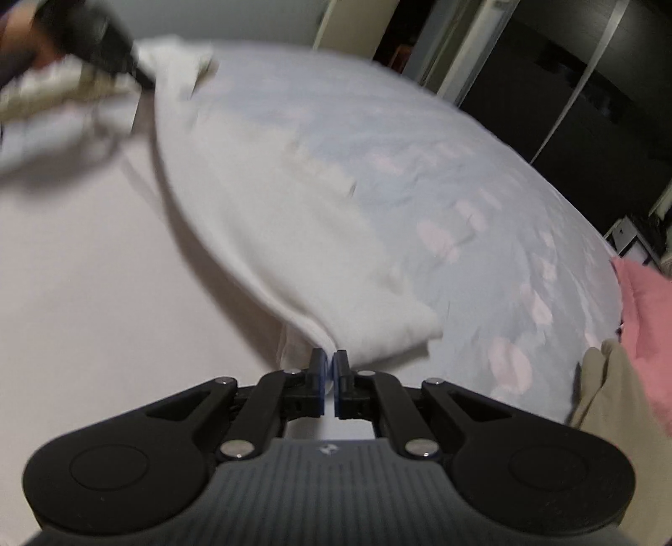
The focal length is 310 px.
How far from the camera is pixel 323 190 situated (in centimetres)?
34.5

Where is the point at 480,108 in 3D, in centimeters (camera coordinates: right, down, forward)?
(113.8, -134.4, 195.4)

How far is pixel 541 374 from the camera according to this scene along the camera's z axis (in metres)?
0.296

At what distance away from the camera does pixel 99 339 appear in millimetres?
166

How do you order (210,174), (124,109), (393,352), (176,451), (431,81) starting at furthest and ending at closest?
(431,81) > (124,109) > (210,174) > (393,352) > (176,451)

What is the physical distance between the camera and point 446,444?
0.220 ft

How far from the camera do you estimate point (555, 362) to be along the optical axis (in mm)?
319

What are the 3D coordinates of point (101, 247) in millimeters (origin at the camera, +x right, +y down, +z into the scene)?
(-189, -30, 206)

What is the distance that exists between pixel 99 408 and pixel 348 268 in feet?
0.680

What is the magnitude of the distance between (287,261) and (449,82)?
254.2 centimetres

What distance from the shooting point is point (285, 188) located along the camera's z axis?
1.065 feet

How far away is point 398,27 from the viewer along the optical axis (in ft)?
9.812

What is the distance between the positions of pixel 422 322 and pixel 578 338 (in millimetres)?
358

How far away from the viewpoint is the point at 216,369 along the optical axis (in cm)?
18.8

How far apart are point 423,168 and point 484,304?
0.300 metres

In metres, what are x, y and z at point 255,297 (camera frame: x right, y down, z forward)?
(-0.049, 0.009, 0.199)

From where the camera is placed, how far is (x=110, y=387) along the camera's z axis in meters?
0.152

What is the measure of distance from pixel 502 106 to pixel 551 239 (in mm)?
1895

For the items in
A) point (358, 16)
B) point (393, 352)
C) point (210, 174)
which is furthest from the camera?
point (358, 16)

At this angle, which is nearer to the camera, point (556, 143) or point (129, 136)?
point (129, 136)

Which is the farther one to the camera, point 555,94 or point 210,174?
point 555,94

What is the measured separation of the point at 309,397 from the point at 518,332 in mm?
329

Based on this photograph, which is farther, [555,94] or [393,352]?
[555,94]
